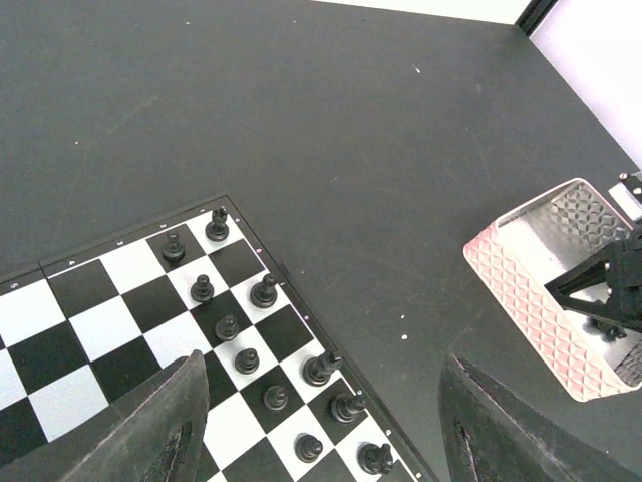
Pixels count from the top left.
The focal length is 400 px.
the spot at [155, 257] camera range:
27.7 cm
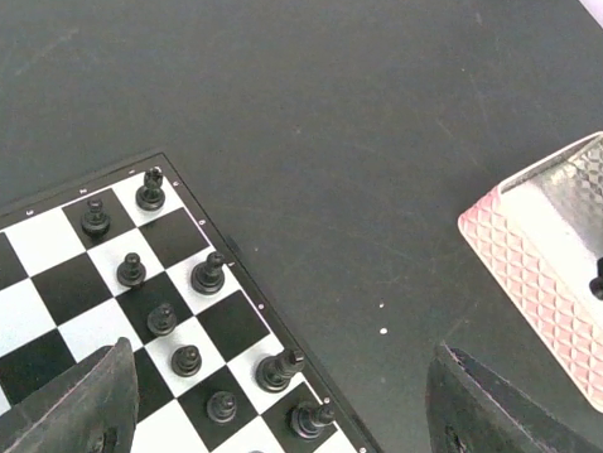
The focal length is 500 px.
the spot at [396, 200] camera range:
38.7 cm
